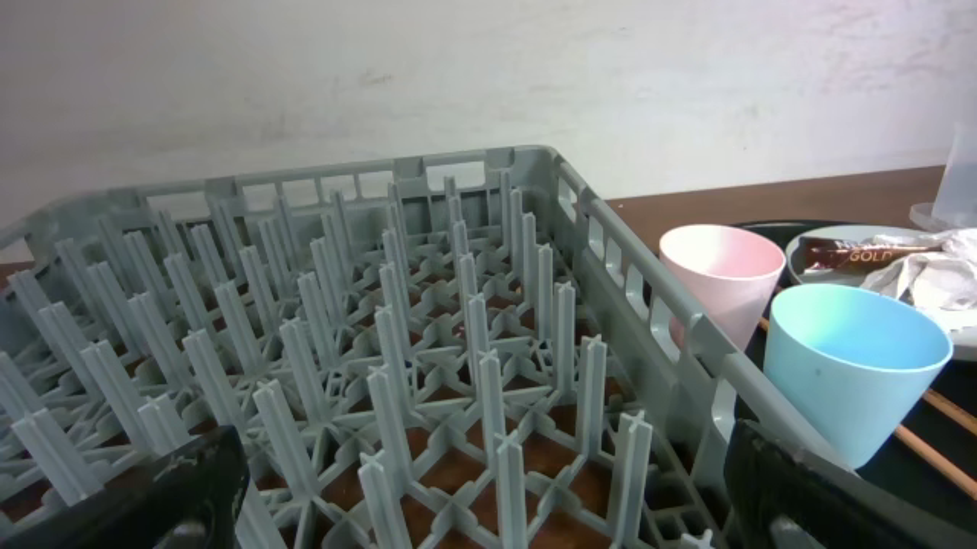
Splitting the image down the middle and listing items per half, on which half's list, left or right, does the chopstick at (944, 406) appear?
Right
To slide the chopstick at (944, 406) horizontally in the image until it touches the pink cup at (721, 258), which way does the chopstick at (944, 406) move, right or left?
Left
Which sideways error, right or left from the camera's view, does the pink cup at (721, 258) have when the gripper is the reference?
Right
